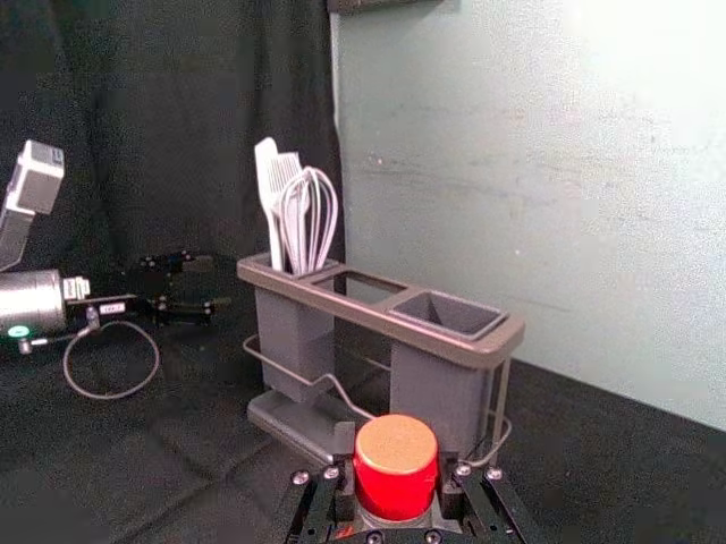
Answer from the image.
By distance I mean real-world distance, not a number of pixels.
Input: How far is pixel (669, 390) located from pixel (664, 188)?
Output: Roughly 32.5 cm.
Input: Point to the cap, then give the depth in centimeters.
Output: (394, 465), 13.3 cm
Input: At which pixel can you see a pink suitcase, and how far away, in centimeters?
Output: This image doesn't seem to have a pink suitcase in it.
